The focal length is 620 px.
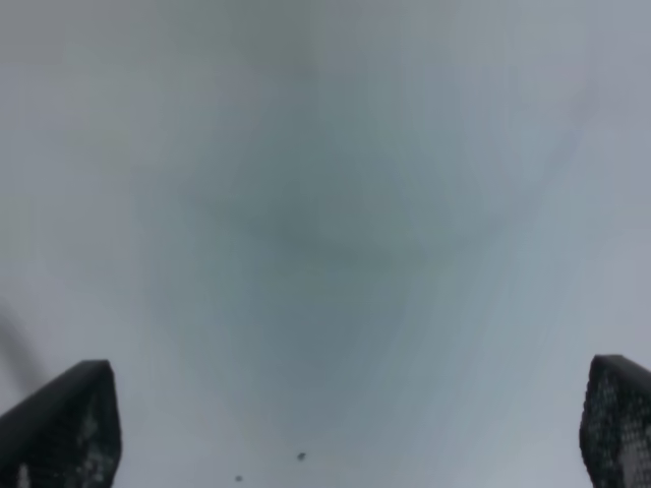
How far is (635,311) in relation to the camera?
27.9 centimetres

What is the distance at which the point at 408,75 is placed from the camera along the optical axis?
0.913 ft

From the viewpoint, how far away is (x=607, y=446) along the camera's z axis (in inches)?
4.66

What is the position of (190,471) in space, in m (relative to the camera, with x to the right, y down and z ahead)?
(-0.061, 0.101, 0.278)

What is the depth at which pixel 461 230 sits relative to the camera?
0.278 m

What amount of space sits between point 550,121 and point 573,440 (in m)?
0.143

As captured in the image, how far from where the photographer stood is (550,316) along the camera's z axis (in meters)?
0.279

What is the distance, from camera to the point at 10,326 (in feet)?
0.911

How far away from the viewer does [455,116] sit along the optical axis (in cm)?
27.8

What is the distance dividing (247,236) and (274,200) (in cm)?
2.0

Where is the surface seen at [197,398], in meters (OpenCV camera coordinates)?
(-0.058, 0.068, 0.278)

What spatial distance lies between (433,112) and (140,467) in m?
0.205

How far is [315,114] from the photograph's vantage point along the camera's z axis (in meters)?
0.278

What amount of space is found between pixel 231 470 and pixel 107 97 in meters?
0.175

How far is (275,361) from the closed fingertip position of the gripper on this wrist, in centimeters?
16.2

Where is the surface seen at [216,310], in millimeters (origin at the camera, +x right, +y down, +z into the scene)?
(-50, 29, 278)

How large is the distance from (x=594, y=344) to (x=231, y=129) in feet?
0.618

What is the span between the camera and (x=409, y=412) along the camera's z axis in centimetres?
27.8

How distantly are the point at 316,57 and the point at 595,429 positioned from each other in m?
0.204

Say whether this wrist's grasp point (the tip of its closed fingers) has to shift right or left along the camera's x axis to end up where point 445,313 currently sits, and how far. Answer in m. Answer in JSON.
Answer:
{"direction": "right", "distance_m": 0.050}

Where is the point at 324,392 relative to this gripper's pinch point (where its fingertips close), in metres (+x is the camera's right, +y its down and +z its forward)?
(-0.004, 0.037, 0.158)

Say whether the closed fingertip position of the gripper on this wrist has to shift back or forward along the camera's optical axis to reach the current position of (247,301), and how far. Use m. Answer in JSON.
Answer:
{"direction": "forward", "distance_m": 0.158}
